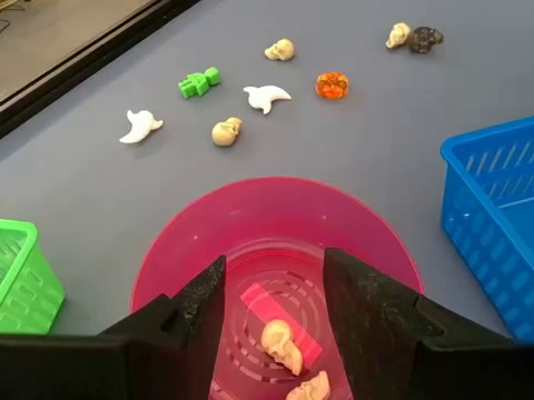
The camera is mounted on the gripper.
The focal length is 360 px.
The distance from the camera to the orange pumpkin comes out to two hundred sixty-eight millimetres.
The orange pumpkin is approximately twenty-four millimetres in width.
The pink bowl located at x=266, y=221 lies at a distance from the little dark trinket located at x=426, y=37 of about two hundred twelve millimetres.
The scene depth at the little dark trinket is two hundred seventy-nine millimetres.
